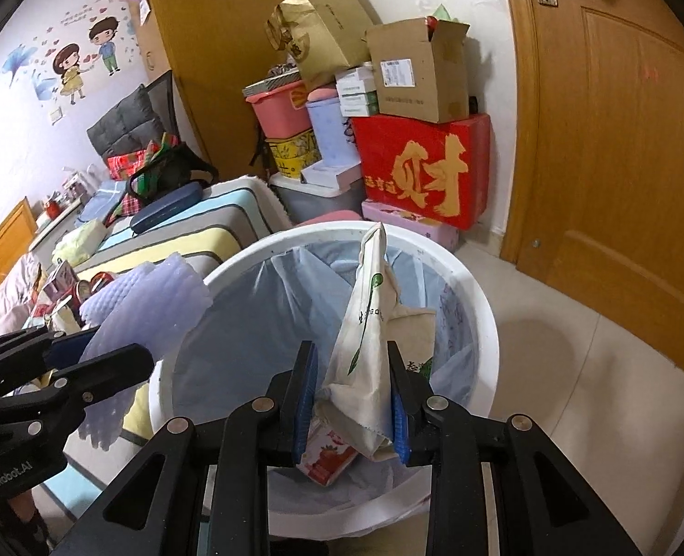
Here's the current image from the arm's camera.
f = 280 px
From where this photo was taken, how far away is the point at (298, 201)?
106.0 centimeters
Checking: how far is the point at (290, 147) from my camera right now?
97.4 centimeters
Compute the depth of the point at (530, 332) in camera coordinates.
64.5 centimeters
